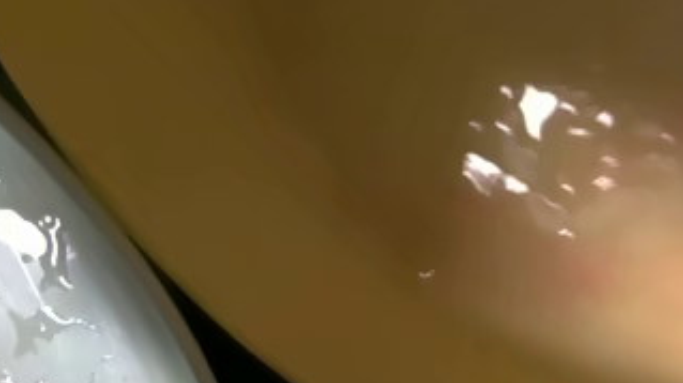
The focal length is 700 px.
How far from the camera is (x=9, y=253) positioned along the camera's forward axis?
0.088 metres

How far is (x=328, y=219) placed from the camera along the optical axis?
0.087m

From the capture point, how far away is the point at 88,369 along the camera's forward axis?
3.69 inches

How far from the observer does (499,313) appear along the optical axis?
0.093 meters

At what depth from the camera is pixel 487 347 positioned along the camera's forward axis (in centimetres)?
9.4

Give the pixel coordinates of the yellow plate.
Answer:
(508, 116)

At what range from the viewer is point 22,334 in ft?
0.302

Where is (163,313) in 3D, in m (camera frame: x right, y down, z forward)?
(-0.024, 0.016, 0.089)

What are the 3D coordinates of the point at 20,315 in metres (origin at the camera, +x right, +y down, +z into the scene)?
(-0.045, 0.017, 0.091)

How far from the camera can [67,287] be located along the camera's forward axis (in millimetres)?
89

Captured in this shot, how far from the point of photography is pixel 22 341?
0.092m
